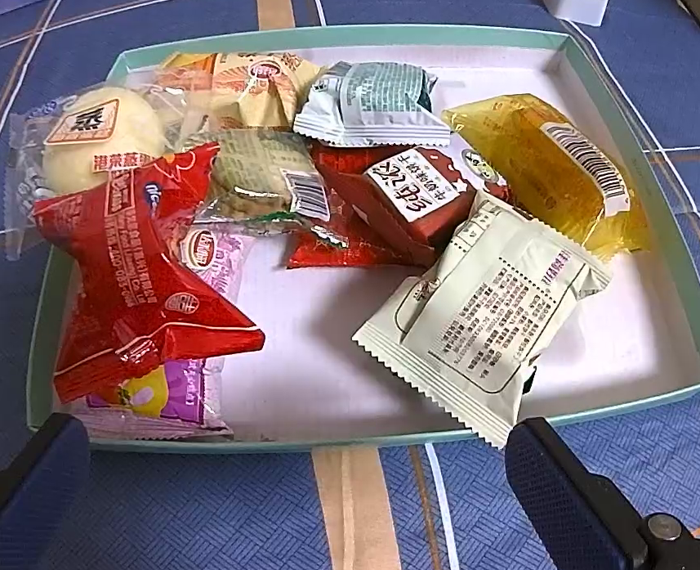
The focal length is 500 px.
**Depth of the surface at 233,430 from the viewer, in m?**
0.193 metres.

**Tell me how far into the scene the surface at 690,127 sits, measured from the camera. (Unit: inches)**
11.5 inches.

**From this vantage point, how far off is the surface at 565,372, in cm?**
20.8 centimetres.

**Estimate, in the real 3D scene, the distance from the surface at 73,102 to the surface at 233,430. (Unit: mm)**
162 millimetres.

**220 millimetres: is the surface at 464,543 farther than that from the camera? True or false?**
False.

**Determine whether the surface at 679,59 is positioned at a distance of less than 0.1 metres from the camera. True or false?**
False.

